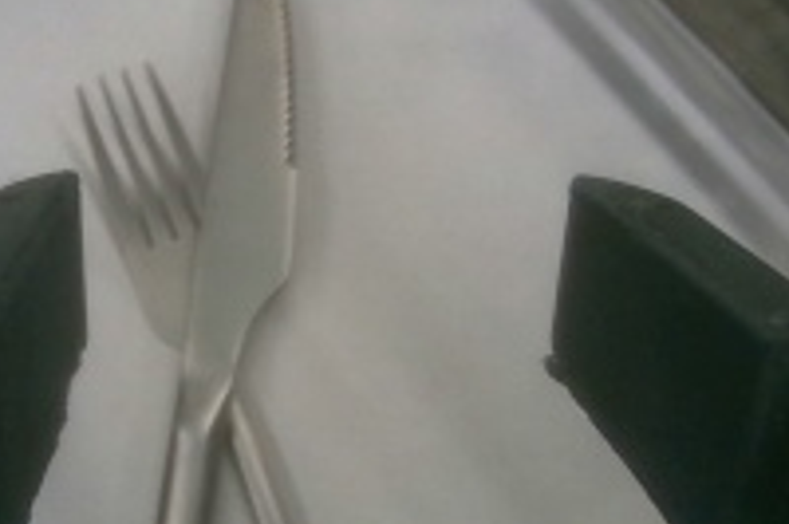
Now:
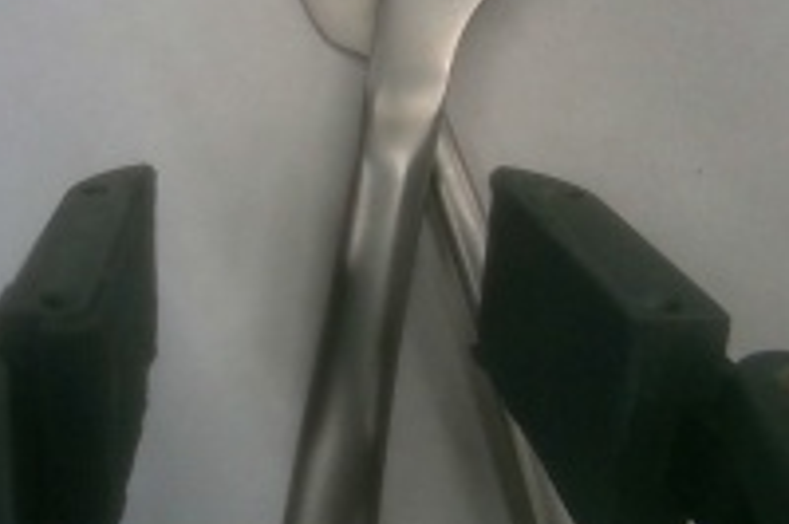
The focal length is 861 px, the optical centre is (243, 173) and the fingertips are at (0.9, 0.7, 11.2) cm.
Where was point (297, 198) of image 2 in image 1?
[138, 455]
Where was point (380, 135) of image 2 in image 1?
[192, 401]
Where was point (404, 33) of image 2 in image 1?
[209, 324]
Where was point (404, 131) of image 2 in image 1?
[206, 401]
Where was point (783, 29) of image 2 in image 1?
[467, 319]
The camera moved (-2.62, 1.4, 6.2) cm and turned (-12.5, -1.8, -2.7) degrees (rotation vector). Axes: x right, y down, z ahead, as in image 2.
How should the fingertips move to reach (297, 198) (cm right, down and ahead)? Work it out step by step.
In image 1: (138, 455)
Lens distortion: small
With the camera's turn undone = (138, 455) rotated by (12.5, 1.8, 2.7) degrees = (161, 253)
Parallax in x = 161 − 297 = -136 px
Pixels from centre = 161 − 243 = -82 px
Depth = (focal length × move right − pixels from centre × move ahead) ÷ parallax = (861 × (-2.62) − (-82) × 6.2) ÷ (-136) = (-2255.82 − (-508.4)) ÷ (-136) = -1747.42 ÷ (-136) = 12.8 cm
Right of the camera = (x − centre x) × depth ÷ focal length = (297 − 243) × 12.8 ÷ 861 = 0.8 cm
Down from the camera = (y − centre y) × depth ÷ focal length = (198 − 173) × 12.8 ÷ 861 = 0.4 cm
Offset = (right, down, depth) − fingertips = (0.8, 0.4, 12.8) − (0.9, 0.7, 11.2) = (-0.1, -0.3, 1.6) cm
Between the fingers? no
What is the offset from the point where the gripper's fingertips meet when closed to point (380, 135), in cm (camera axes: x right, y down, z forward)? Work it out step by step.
In image 1: (192, 401)
Lens distortion: small
With the camera's turn undone = (192, 401) rotated by (12.5, 1.8, 2.7) degrees = (214, 206)
Parallax in x = 214 − 380 = -166 px
Pixels from centre = 214 − 243 = -29 px
Depth = (focal length × move right − pixels from centre × move ahead) ÷ parallax = (861 × (-2.62) − (-29) × 6.2) ÷ (-166) = (-2255.82 − (-179.8)) ÷ (-166) = -2076.02 ÷ (-166) = 12.5 cm
Right of the camera = (x − centre x) × depth ÷ focal length = (380 − 243) × 12.5 ÷ 861 = 2.0 cm
Down from the camera = (y − centre y) × depth ÷ focal length = (135 − 173) × 12.5 ÷ 861 = -0.6 cm
Offset = (right, down, depth) − fingertips = (2.0, -0.6, 12.5) − (0.9, 0.7, 11.2) = (1.1, -1.3, 1.3) cm
Between the fingers? no
